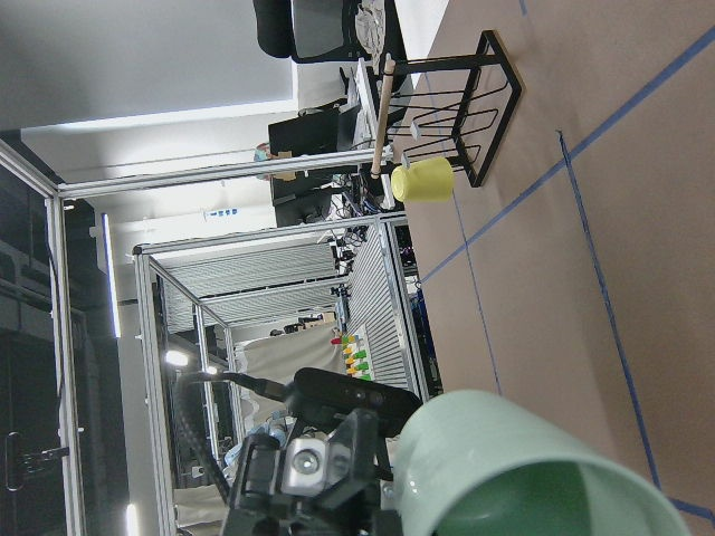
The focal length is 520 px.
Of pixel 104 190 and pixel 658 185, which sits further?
pixel 104 190

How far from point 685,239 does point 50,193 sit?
4.496 ft

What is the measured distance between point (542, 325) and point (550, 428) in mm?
597

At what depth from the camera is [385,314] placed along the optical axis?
89.95 inches

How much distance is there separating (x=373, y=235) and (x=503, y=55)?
148.8 centimetres

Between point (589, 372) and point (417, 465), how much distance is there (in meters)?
0.527

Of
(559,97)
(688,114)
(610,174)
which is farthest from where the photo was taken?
(559,97)

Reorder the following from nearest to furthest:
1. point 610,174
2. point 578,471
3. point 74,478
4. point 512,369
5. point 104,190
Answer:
point 578,471
point 610,174
point 512,369
point 74,478
point 104,190

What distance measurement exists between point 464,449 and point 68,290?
53.75 inches

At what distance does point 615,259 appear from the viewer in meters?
0.576

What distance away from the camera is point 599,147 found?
1.874 feet

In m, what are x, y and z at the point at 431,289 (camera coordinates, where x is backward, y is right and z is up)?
(-1.327, 0.187, -0.060)

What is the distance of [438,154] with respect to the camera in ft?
3.642

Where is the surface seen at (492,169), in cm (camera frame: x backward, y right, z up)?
(-85.4, 22.0, 16.1)

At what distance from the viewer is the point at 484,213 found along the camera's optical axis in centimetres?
91.5

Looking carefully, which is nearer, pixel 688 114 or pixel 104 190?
pixel 688 114

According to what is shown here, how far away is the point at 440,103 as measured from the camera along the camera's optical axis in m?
1.042

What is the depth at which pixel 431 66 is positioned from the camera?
73.1 cm

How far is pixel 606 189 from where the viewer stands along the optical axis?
57.2 centimetres

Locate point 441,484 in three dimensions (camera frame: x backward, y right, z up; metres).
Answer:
(-0.191, 0.031, -0.081)

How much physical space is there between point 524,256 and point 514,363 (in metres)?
0.208

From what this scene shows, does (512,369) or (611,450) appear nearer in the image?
(611,450)

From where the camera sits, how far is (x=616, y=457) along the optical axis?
25.02 inches
